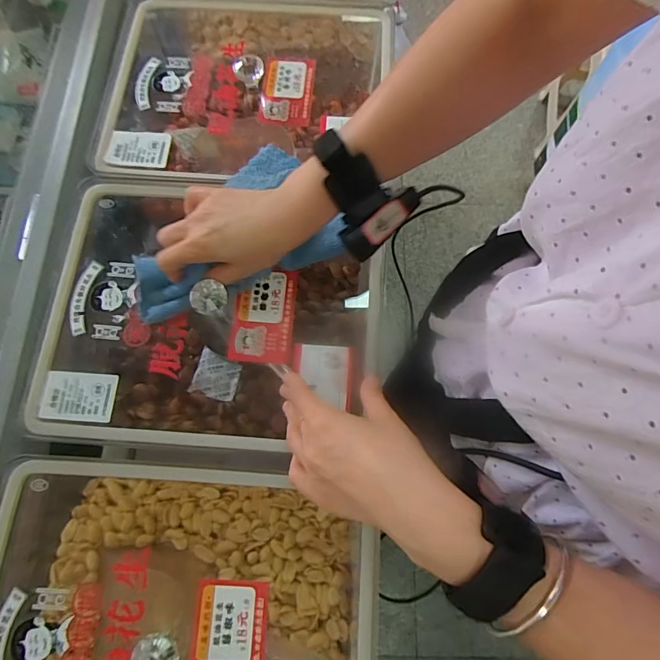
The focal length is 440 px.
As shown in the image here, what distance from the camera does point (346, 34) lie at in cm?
59.0

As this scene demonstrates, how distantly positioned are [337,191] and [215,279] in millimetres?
134

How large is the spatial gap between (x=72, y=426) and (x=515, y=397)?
345 millimetres

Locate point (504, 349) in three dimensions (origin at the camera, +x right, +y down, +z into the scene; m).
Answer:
(0.096, 0.011, 0.242)

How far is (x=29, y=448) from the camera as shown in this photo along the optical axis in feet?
1.179

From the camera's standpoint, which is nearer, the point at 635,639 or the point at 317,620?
the point at 635,639

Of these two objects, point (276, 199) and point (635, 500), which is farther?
point (276, 199)

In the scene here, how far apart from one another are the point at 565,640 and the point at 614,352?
0.495 feet

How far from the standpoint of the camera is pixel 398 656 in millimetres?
1118

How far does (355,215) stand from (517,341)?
6.32 inches

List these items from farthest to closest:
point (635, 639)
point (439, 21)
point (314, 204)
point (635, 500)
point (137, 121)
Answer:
1. point (137, 121)
2. point (314, 204)
3. point (439, 21)
4. point (635, 639)
5. point (635, 500)

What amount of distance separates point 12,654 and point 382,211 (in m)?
0.431

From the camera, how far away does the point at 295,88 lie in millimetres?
478

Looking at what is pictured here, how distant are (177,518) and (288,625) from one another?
136mm

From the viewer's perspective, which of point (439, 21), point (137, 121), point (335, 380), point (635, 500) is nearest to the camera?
point (635, 500)

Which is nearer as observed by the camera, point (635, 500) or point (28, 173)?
point (635, 500)

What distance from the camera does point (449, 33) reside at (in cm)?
26.4

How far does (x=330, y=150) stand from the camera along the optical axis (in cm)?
30.1

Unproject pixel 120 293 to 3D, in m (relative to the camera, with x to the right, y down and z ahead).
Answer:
(-0.193, -0.034, 0.405)

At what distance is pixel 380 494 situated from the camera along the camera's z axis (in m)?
0.254

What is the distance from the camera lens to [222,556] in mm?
397

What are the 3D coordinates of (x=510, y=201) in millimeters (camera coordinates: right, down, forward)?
(601, -430, 1467)

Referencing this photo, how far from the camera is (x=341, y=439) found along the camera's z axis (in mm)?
277
